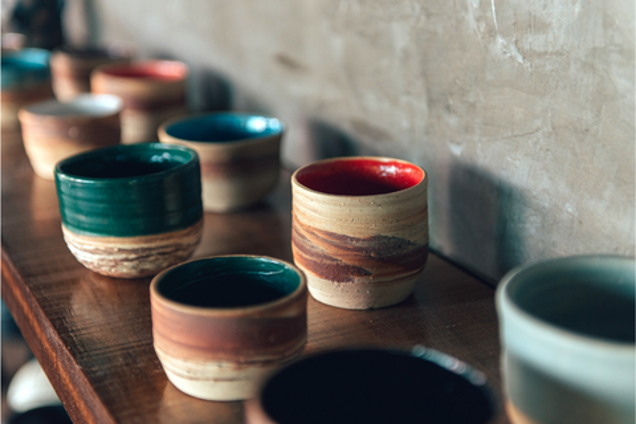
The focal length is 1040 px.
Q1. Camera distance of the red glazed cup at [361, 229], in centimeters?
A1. Close to 61.8 cm.

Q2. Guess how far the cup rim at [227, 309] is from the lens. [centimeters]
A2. Somewhere near 53.3 cm.

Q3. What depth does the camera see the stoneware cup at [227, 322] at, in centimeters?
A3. It's roughly 53.2 cm from the lens.

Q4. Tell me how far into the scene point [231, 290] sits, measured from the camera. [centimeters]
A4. Approximately 59.7 cm.

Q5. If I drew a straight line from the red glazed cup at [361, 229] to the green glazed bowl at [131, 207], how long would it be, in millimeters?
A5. ~157 mm

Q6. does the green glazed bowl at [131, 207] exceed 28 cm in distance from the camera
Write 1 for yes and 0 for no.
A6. 1

